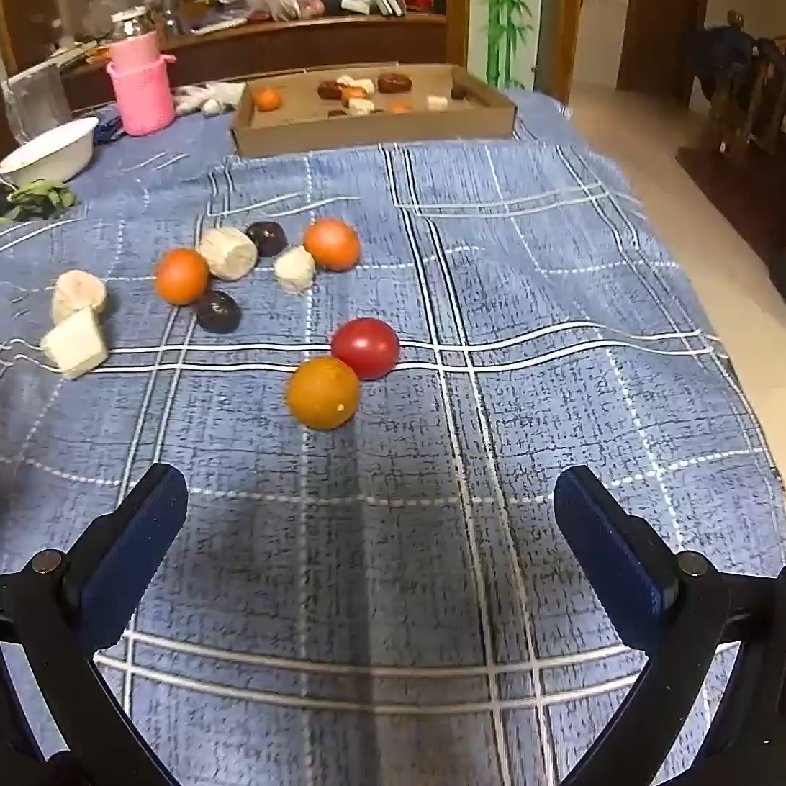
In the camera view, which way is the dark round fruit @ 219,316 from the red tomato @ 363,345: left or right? left
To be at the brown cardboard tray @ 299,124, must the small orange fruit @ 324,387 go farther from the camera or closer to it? farther
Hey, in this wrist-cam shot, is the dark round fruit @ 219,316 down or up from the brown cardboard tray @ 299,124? down
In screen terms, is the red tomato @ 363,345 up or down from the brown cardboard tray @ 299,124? down
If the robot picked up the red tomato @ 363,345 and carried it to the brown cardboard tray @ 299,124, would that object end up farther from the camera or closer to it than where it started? farther
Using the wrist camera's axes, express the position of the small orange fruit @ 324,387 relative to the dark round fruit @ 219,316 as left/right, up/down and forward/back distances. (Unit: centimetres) 6.3 to the right, 3.3 down and 5.2 back
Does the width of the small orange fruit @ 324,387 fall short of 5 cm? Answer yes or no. yes
